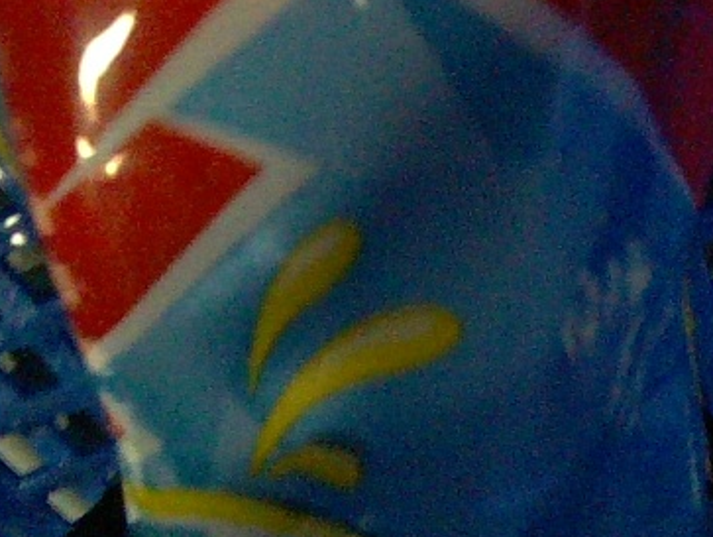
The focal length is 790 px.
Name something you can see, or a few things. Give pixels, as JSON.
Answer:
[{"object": "red-and-blue glossy drink pack", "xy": [393, 240]}]

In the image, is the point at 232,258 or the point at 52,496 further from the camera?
the point at 52,496

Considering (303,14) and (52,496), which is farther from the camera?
(52,496)

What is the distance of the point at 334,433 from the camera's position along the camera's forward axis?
66 mm

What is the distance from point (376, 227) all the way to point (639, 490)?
3.6cm

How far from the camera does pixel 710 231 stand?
0.397 ft

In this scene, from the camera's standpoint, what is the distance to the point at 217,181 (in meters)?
0.06

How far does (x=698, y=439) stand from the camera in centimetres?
7.8

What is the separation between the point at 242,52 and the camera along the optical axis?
0.06m

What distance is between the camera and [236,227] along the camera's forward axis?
0.207ft

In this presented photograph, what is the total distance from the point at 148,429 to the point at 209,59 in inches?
1.28

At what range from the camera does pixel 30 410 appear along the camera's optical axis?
13.3 cm

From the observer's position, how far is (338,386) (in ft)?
0.22

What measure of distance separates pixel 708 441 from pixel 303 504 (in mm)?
47

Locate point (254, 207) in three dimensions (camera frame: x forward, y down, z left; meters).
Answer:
(0.063, -0.005, 0.008)

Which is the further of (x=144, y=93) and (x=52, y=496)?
(x=52, y=496)

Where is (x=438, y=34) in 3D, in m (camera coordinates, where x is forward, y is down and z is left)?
(0.060, -0.018, -0.006)
